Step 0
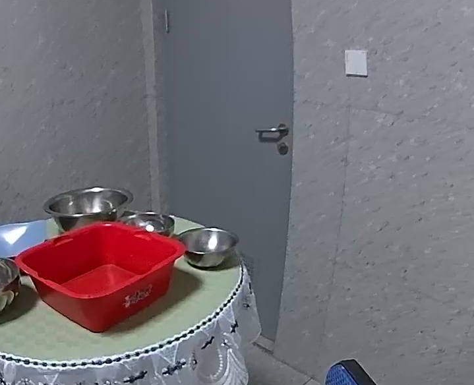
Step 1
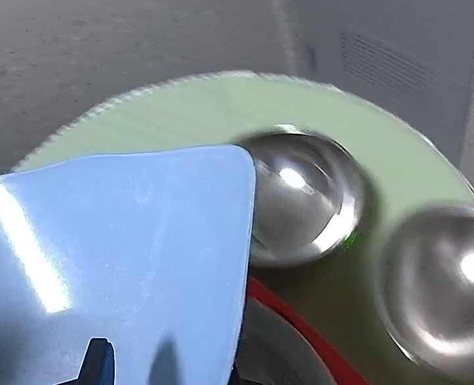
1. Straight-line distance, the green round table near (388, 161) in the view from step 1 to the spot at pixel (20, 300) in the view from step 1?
0.33 m
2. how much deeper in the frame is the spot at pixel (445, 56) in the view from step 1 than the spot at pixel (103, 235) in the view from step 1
0.97 m
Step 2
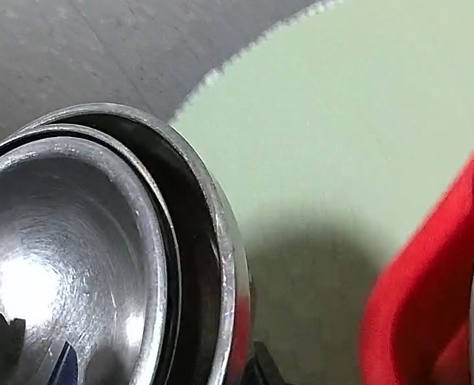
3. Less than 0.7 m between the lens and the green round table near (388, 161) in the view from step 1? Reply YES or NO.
YES
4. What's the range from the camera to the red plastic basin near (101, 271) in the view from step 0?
0.74 m
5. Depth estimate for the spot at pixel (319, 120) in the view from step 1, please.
0.43 m
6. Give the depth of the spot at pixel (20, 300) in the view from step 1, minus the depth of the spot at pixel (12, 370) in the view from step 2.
0.07 m
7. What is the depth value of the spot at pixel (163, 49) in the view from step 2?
1.34 m
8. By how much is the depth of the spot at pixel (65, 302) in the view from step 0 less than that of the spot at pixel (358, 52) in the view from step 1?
0.98 m
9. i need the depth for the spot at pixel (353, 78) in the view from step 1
1.66 m
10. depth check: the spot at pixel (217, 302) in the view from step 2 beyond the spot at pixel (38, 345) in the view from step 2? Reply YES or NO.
NO
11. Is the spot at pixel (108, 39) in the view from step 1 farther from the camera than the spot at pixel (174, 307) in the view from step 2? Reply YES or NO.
YES
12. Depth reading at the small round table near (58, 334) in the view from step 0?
0.54 m
